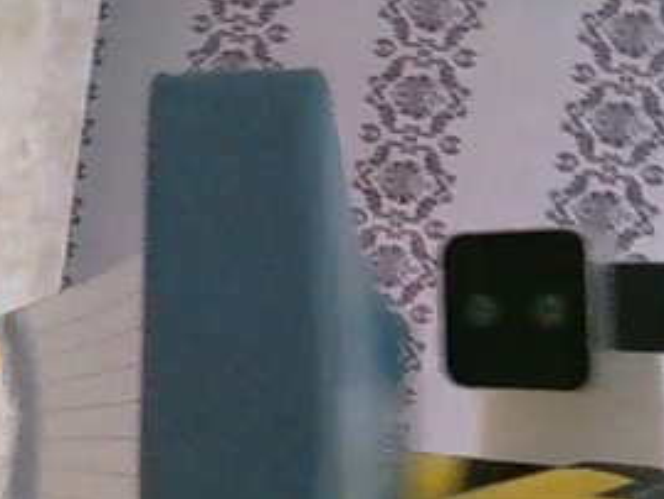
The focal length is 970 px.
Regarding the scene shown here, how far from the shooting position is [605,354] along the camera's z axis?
0.257m

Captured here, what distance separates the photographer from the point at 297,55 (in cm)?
70.5

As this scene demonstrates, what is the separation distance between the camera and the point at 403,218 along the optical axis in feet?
2.292

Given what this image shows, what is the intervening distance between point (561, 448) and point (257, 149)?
19.9 centimetres

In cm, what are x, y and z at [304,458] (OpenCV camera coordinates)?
(-0.2, 1.4, 6.4)

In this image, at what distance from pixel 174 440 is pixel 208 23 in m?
0.678

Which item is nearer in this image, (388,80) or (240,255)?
(240,255)

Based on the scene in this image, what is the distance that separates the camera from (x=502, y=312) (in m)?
0.260

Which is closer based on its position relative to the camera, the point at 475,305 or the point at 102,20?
the point at 475,305

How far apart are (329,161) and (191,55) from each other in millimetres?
668

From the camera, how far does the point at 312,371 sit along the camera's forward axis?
0.213ft

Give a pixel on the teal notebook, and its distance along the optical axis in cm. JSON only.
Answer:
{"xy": [240, 354], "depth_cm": 6.5}

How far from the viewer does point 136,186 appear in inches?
28.48

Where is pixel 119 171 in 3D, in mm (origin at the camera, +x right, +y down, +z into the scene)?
(-161, -59, 724)

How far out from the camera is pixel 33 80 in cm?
54.5

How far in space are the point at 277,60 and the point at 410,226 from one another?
0.154m

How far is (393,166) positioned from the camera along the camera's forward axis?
69.8 centimetres

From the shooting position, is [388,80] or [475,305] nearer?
[475,305]
